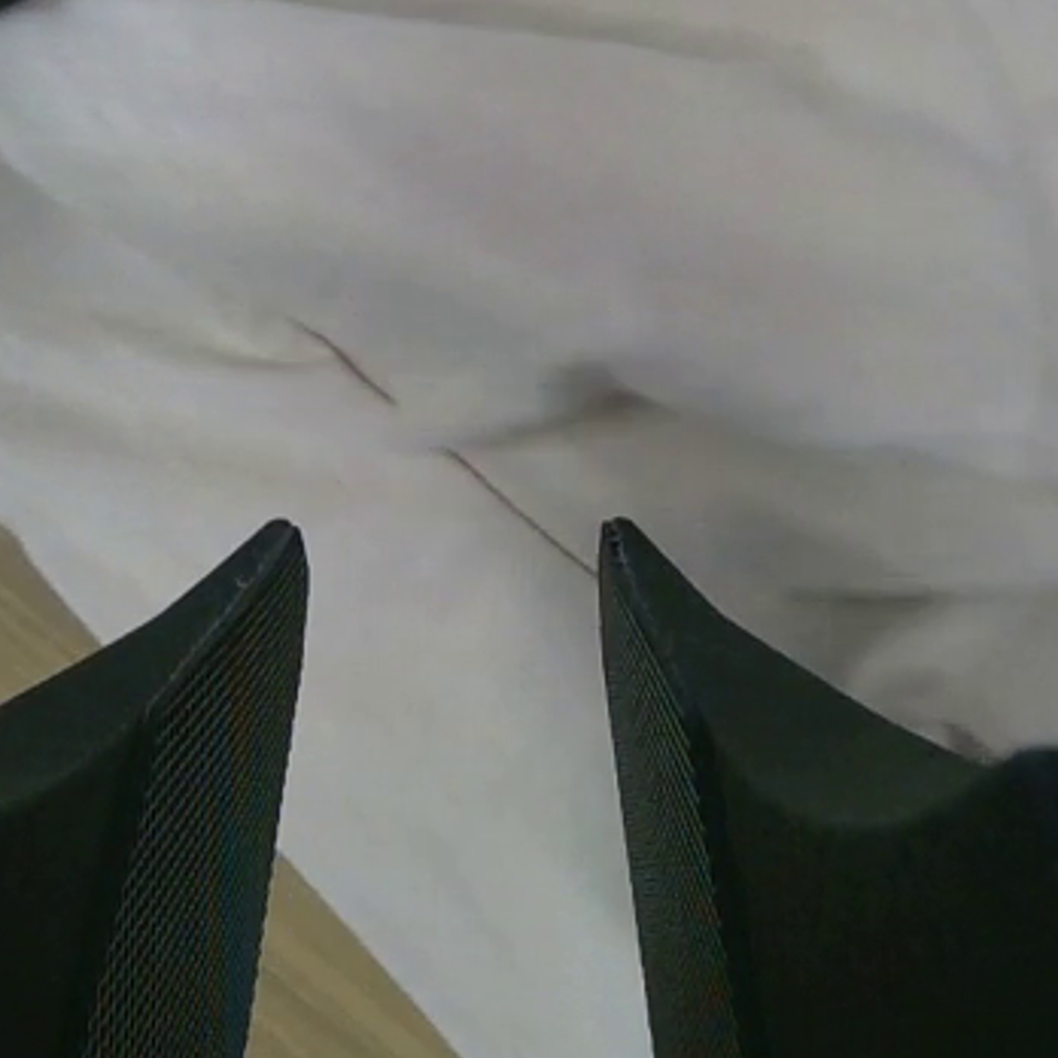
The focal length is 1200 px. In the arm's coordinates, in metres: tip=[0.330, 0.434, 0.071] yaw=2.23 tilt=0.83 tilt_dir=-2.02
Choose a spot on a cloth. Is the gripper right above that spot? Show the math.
Cloth: at (828, 110)
Going straight down, the gripper lands at: (592, 466)
Error right in the image ≈ 0.036 m
Error up in the image ≈ 0.054 m
Image right, in the arm's axes = (cos(yaw), sin(yaw)) = (cos(2.23), sin(2.23)) = (-0.612, 0.790)
Image up, in the arm's axes = (-sin(yaw), cos(yaw)) = (-0.790, -0.612)
Move = error right · image right + error up · image up = 0.036 · (-0.612, 0.790) + 0.054 · (-0.790, -0.612) = (-0.065, -0.005) m
Target = tip + move = (0.330, 0.434) + (-0.065, -0.005) = (0.265, 0.429) m
Distance to move = √((-0.065)² + (-0.005)²) = 0.065 m
Lined up (within 0.02 m)? 0.065 ≥ 0.02, so no
